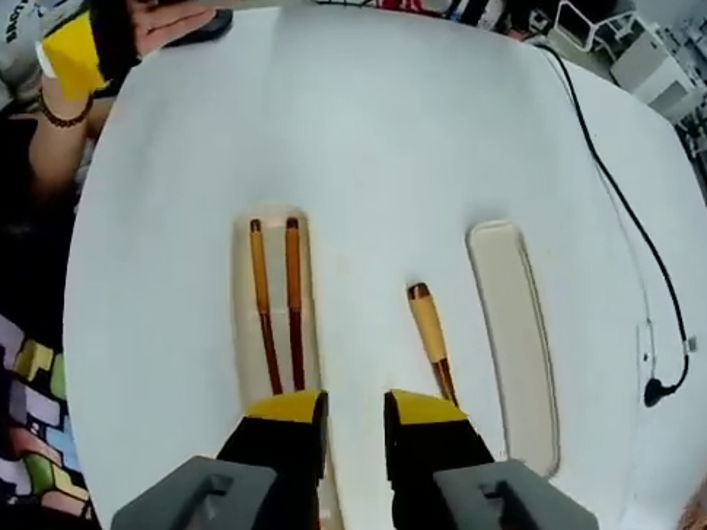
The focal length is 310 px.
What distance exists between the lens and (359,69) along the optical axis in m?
0.261

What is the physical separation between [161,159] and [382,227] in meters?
0.193

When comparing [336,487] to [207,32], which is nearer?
[336,487]

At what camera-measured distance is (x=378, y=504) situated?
0.169m

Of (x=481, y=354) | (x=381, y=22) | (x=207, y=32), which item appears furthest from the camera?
(x=381, y=22)

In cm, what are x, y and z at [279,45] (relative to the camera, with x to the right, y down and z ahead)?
(-8.0, -23.2, 25.9)

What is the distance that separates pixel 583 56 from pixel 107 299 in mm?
2239

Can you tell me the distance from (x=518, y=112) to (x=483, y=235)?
6.89 inches

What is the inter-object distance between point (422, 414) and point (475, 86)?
0.330 m

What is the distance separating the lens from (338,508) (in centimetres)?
16.5

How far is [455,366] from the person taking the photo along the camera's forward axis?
202 mm

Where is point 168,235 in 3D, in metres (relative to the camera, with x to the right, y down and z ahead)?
(-0.137, -0.021, 0.197)

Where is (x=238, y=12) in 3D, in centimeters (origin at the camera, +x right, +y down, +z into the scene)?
(-14.9, -31.9, 27.1)

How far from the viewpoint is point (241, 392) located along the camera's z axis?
0.179 metres

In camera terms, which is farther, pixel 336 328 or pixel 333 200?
pixel 333 200

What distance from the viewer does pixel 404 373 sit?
19.7 centimetres

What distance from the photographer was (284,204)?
0.215 meters

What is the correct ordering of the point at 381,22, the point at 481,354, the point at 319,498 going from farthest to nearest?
the point at 381,22 → the point at 481,354 → the point at 319,498

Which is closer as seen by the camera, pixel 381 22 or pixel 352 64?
pixel 352 64

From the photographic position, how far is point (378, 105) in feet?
0.821

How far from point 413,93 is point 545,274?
0.209 metres

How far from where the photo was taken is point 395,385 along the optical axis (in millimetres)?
194

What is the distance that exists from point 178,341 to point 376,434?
147mm
